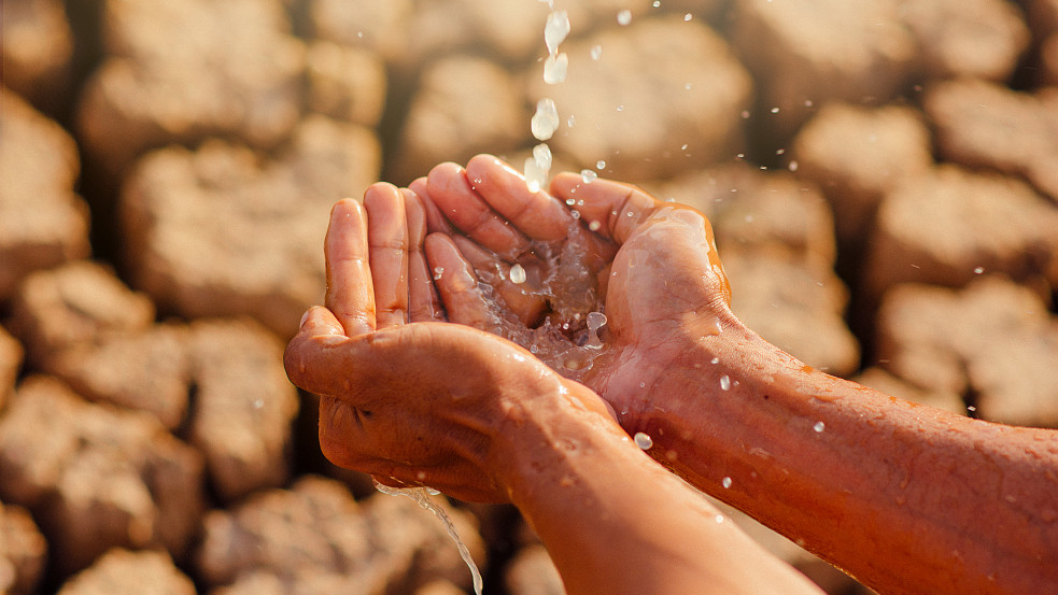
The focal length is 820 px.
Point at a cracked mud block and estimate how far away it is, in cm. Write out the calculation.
Pixel: (243, 223)
Opposite edges: (131, 272), (379, 158)
Size in pixels = √((379 - 131)² + (272 - 158)²) = 273 px
Physical size ≈ 20.0 cm
Distance = focal length × physical size / size in pixels = 820 × 20.0 / 273 = 60.1 cm
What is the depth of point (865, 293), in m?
0.674
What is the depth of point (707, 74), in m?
0.718
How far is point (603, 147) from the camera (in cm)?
67.7
